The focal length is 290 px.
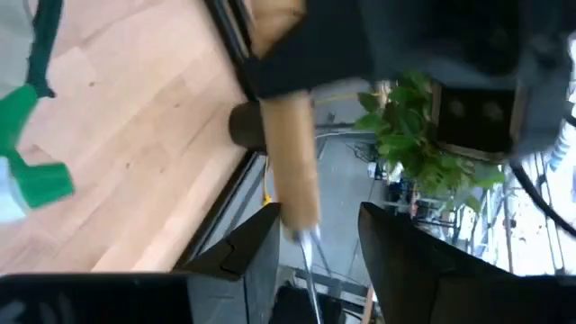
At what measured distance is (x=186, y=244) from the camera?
1.503 feet

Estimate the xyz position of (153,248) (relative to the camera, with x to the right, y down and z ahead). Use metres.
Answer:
(-0.190, 0.119, 0.405)

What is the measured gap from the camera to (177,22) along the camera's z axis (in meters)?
0.400

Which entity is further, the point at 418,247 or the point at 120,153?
the point at 120,153

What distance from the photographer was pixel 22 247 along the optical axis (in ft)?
0.903

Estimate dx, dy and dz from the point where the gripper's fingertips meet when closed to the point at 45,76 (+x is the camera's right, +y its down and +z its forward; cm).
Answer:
(-15.0, -6.8, 5.5)

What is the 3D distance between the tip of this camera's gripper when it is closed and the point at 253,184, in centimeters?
48.4

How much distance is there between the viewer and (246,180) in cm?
55.5

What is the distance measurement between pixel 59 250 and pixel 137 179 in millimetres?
109

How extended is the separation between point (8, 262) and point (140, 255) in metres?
0.138

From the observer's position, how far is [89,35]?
0.305 metres

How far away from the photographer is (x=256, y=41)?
3.44 inches

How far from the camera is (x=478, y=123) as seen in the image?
132 mm

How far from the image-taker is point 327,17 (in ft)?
0.269

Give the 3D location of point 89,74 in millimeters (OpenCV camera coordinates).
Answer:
(-214, -96, 309)

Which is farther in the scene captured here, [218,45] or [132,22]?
[218,45]

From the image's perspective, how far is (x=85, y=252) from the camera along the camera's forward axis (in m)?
0.326

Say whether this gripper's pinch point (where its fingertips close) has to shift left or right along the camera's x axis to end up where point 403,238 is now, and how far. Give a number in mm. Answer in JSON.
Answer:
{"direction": "right", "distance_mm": 19}

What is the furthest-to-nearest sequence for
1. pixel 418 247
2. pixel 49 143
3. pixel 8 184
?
1. pixel 49 143
2. pixel 8 184
3. pixel 418 247

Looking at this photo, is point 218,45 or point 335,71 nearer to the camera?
point 335,71

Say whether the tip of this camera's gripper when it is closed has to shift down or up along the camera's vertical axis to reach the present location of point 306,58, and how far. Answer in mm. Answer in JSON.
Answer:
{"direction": "up", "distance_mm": 50}

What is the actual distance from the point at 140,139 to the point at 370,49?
358mm

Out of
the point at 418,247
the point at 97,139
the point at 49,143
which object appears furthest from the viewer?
the point at 97,139

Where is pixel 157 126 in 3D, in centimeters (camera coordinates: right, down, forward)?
(-17.7, -5.0, 39.0)

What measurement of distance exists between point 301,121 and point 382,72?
3.0cm

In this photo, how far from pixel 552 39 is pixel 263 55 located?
86 mm
